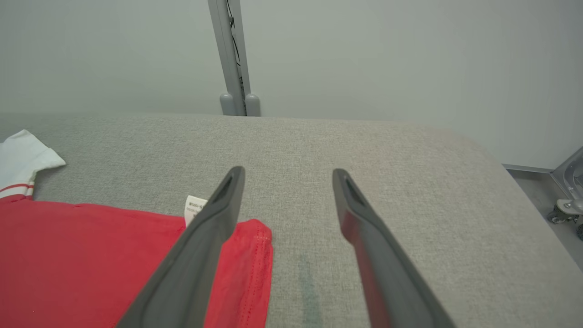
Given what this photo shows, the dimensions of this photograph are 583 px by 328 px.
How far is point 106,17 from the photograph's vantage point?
0.473 metres

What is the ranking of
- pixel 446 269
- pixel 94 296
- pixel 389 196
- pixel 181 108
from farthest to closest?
pixel 181 108 → pixel 389 196 → pixel 446 269 → pixel 94 296

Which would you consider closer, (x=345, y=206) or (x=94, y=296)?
(x=345, y=206)

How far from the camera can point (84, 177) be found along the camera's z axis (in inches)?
9.49

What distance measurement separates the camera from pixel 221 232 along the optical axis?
79 millimetres

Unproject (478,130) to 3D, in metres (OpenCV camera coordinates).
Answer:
(0.528, -0.086, 0.607)

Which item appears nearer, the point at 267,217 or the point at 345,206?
the point at 345,206

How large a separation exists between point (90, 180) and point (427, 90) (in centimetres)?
66.8

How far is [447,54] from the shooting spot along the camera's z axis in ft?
1.566

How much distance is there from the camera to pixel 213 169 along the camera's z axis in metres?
0.252

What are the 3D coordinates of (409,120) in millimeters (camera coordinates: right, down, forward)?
(329, -113, 608)

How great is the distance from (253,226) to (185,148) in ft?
0.505

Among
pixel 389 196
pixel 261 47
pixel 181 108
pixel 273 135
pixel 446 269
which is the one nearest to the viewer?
pixel 446 269

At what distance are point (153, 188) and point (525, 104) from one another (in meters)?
0.820

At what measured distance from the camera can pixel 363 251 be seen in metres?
0.071

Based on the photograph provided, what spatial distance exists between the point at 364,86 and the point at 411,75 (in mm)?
110

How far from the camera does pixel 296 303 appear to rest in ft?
0.536

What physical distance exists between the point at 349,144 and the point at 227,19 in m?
0.404

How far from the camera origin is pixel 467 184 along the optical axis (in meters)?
0.247

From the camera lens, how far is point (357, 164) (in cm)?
26.4

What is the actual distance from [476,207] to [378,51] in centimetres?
39.2

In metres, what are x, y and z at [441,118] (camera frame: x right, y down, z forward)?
(0.410, -0.116, 0.593)
